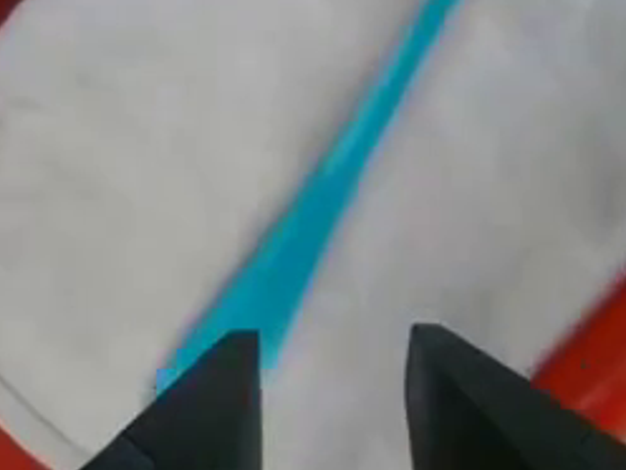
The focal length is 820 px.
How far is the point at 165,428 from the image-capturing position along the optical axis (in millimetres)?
75

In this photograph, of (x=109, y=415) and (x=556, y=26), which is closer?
(x=556, y=26)

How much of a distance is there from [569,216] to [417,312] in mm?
33

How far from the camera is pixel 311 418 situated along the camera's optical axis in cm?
16.8

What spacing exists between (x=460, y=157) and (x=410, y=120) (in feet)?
0.040

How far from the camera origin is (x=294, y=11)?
16.3 centimetres

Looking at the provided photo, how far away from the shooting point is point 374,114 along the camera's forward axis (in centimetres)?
16.2

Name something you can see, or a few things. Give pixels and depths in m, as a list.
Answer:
- teal handle (344, 162): 0.164 m
- white napkin (162, 92): 0.168 m

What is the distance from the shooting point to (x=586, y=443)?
7.3 centimetres

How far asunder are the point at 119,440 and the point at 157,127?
0.106 meters

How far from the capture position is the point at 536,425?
7.6 centimetres

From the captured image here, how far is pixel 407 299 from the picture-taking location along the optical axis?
163 mm

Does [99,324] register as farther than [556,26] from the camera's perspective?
Yes

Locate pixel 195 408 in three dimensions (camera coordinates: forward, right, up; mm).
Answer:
(80, -12, -17)

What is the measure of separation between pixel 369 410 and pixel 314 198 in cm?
4.4

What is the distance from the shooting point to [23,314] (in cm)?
17.4

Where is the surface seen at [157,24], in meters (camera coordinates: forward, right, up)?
(0.167, -0.032, 0.043)
